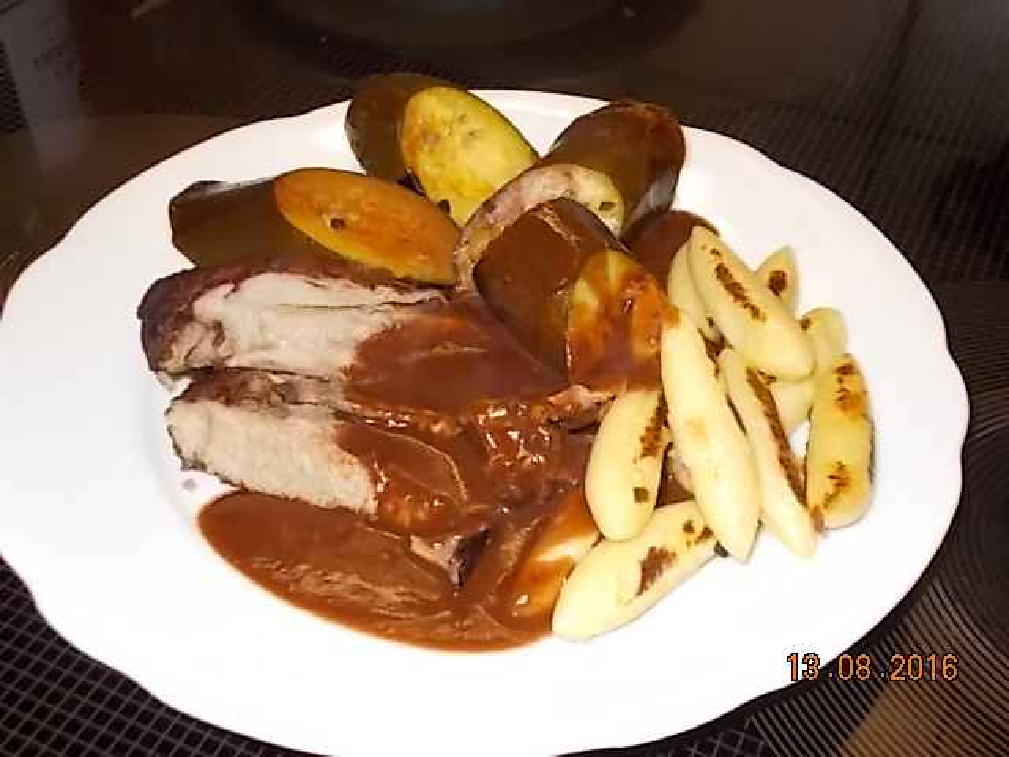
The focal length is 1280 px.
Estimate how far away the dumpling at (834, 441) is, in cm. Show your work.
Endpoints: (841, 356), (841, 528)
Actual span ≈ 4.3 cm
Apparent span = 528 - 356 = 172 px
Distance = focal length × actual span / apparent span = 1280 × 4.3 / 172 = 32.0 cm
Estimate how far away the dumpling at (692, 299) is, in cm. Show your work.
Endpoints: (682, 244), (717, 343)
Actual span ≈ 3.0 cm
Apparent span = √((717 - 682)² + (343 - 244)²) = 105 px
Distance = focal length × actual span / apparent span = 1280 × 3.0 / 105 = 36.6 cm
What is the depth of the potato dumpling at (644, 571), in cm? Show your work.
Endpoints: (551, 624), (711, 532)
Actual span ≈ 4.3 cm
Apparent span = √((711 - 551)² + (624 - 532)²) = 185 px
Distance = focal length × actual span / apparent span = 1280 × 4.3 / 185 = 29.8 cm
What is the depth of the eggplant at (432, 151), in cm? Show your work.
Endpoints: (355, 90), (512, 179)
Actual span ≈ 5.7 cm
Apparent span = √((512 - 355)² + (179 - 90)²) = 180 px
Distance = focal length × actual span / apparent span = 1280 × 5.7 / 180 = 40.5 cm
